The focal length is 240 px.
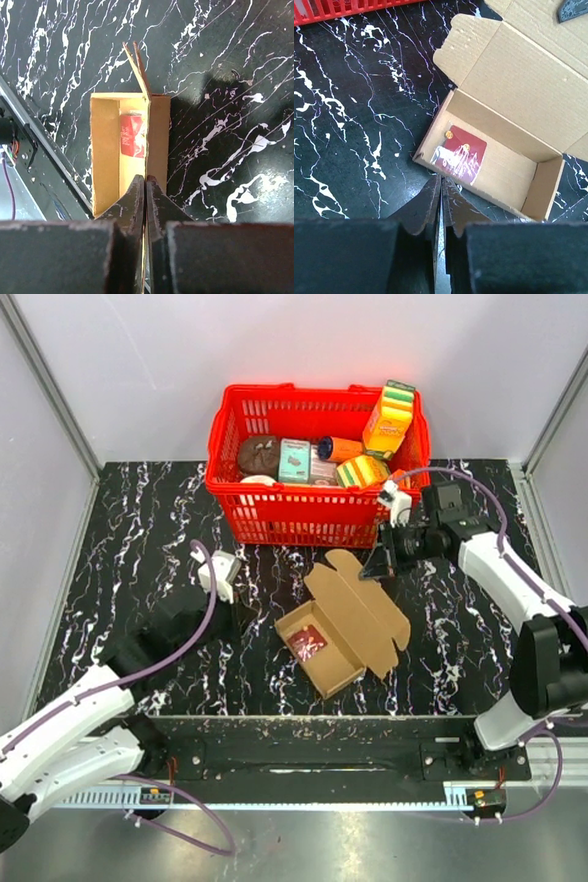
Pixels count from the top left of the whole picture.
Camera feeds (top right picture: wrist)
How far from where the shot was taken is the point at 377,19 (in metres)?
0.365

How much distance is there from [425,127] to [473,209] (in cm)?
25.9

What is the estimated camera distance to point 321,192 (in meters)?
0.287

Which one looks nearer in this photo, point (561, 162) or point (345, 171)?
point (345, 171)

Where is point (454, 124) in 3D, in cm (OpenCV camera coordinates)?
(2.0, -3.2, 34.7)

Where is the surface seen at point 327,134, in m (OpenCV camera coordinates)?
(-0.145, -0.016, 0.306)

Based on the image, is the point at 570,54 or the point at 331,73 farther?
the point at 331,73

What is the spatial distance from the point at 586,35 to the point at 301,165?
1.149 feet

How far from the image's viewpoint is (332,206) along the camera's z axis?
28.6cm

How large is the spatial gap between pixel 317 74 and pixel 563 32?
0.995ft

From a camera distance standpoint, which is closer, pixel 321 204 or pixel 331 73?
pixel 321 204

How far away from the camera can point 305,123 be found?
0.302 metres

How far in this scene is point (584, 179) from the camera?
388 mm

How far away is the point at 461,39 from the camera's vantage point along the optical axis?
0.845ft

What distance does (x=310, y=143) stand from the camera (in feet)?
0.978

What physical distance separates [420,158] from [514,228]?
26.7 centimetres

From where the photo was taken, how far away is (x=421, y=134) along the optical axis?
33.7 cm
